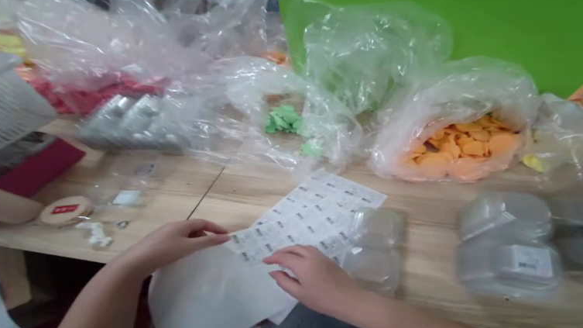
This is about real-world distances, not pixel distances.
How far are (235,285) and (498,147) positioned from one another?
58.0cm

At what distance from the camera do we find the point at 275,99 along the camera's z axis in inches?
26.08

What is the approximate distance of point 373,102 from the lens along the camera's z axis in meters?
0.486

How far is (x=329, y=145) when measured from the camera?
0.490 metres

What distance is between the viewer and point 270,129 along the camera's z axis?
2.033 ft

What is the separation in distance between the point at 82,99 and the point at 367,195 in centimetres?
79.3

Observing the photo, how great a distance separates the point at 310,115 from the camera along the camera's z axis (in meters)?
0.515

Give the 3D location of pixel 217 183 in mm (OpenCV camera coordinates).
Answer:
(-144, 56, 534)

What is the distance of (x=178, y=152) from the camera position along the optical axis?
1.878ft

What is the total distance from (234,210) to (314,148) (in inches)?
8.72

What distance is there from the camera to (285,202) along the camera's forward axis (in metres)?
0.471

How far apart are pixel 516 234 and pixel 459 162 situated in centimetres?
22.8

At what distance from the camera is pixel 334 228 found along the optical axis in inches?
16.06

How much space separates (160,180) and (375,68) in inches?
19.71

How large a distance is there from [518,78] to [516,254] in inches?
13.46

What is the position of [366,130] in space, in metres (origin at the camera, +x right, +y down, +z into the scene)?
(0.177, -0.104, 0.561)

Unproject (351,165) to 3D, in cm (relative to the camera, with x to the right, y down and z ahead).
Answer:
(12.7, 0.4, 50.5)

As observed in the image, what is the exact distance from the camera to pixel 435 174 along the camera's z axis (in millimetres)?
451
